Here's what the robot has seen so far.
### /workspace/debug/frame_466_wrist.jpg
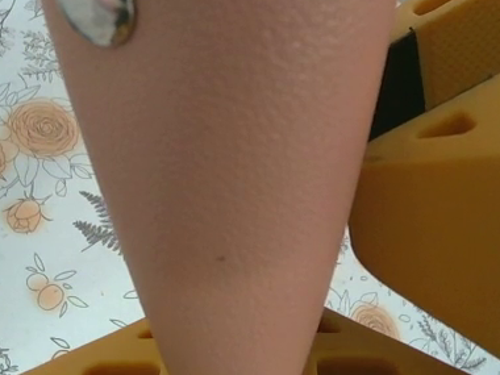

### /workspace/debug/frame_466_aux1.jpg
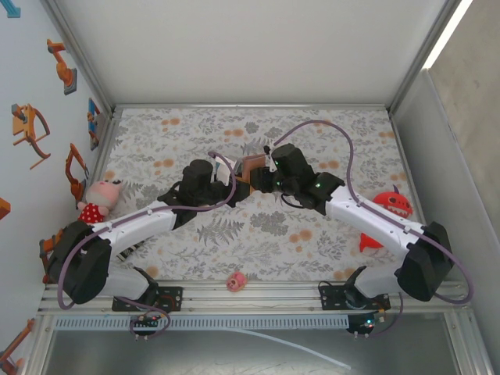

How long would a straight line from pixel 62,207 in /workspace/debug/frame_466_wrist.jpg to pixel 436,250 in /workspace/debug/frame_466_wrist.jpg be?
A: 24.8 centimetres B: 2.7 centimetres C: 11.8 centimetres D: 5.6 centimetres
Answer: A
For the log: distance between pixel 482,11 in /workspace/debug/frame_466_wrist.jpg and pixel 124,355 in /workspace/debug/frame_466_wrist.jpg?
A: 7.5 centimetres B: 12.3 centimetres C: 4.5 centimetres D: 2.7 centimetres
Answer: A
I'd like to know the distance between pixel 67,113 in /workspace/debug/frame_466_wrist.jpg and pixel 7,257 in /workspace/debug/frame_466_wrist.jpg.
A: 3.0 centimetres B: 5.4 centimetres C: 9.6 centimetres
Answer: C
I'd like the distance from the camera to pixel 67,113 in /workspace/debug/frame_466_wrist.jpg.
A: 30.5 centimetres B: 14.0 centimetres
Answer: A
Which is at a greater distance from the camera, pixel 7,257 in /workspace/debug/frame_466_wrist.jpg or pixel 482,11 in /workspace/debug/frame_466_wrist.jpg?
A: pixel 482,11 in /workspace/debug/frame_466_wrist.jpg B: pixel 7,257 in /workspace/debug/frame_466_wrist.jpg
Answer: B
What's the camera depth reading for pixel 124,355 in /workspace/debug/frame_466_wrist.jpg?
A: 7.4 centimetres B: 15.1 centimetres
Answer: A
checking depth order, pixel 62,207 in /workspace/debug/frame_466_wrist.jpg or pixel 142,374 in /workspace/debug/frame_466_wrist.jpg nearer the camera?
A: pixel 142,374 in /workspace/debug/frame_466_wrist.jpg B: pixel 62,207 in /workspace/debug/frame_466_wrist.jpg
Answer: A
